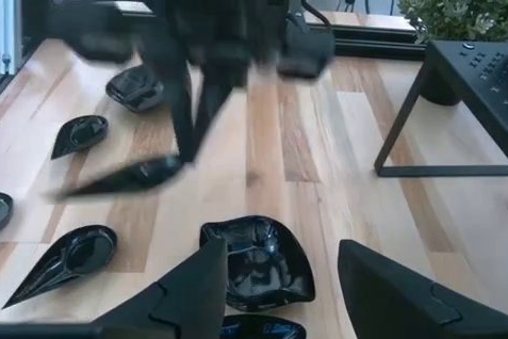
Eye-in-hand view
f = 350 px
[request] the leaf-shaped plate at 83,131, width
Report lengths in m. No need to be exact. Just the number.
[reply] 0.06
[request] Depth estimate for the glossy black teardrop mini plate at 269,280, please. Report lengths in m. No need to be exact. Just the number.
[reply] 0.28
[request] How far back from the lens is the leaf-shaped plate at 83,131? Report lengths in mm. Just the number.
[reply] 400
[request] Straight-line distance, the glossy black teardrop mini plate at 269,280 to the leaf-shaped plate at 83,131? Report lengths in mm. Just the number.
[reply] 281
